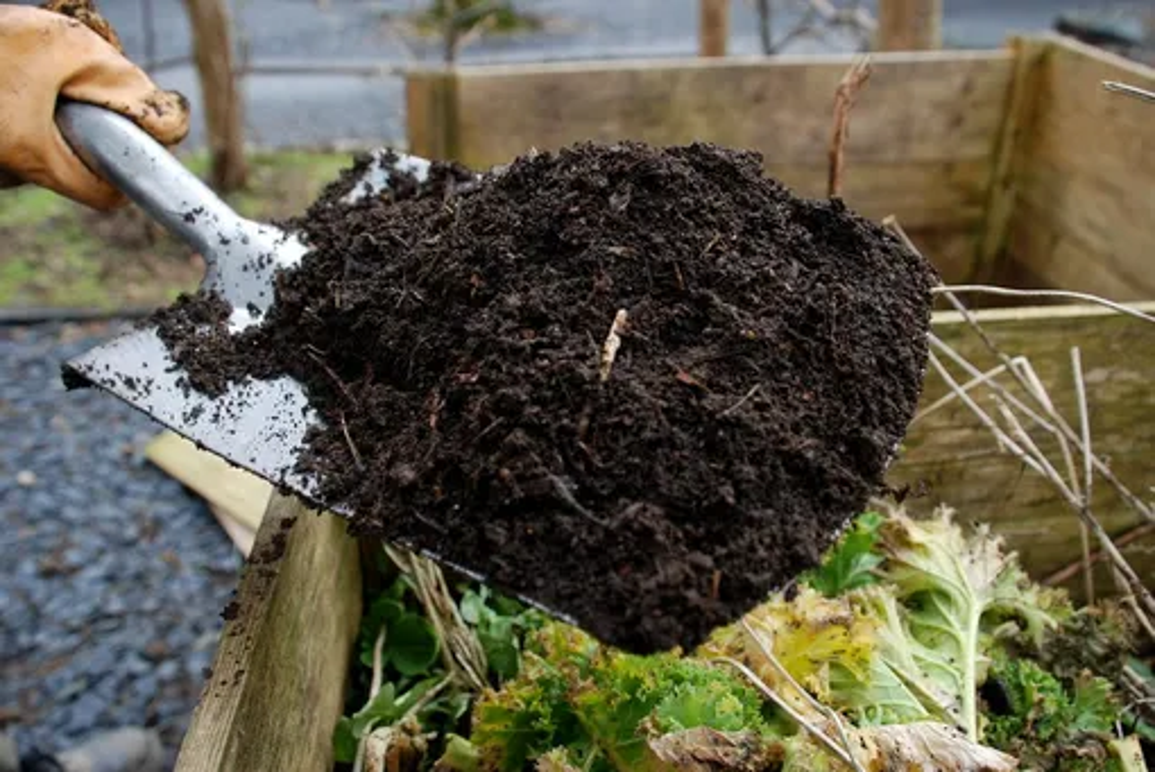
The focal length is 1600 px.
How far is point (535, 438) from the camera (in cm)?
86.1
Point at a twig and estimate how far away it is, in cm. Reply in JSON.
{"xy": [1085, 472], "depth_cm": 117.2}
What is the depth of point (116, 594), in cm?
170.1
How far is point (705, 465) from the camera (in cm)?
84.9
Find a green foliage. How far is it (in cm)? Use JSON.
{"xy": [952, 610], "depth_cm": 112.9}
